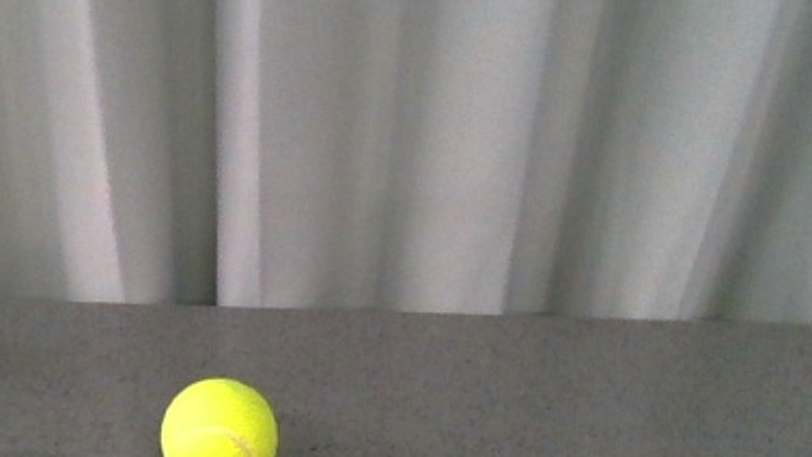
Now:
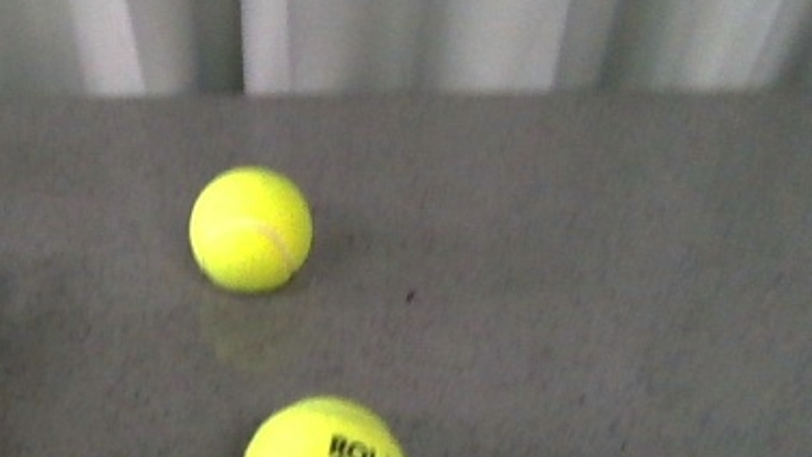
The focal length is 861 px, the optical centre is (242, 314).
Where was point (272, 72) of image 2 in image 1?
[244, 287]
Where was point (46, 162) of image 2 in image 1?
[25, 362]
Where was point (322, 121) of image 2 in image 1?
[289, 335]
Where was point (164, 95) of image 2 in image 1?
[143, 304]
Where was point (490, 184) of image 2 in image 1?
[445, 400]
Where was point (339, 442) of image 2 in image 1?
out of view
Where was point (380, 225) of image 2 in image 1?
[342, 435]
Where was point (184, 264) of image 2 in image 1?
out of view
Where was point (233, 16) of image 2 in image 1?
[210, 236]
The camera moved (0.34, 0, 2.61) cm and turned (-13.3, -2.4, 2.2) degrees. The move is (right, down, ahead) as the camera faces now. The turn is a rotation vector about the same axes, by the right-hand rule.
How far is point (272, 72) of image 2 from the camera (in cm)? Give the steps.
In image 1: (244, 287)
Lens distortion: small
Corrected for the turn = (244, 287) rotated by (13.3, 2.4, -2.2) degrees = (276, 81)
Parallax in y = 81 - 72 = 9 px, too small to triangulate
Depth by eye ≈ 63.8 cm
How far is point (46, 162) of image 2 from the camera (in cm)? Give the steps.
In image 1: (25, 362)
Lens distortion: small
Corrected for the turn = (25, 362) rotated by (13.3, 2.4, -2.2) degrees = (59, 169)
Parallax in x = 59 - 46 = 13 px
Pixels from centre = 59 - 242 = -183 px
Depth = (focal length · move right - pixels from centre · move ahead) / parallax = (861 · 0.34 - (-183) · 2.61) / 13 = (292.74 - (-477.63)) / 13 = 770.37 / 13 = 59.3 cm
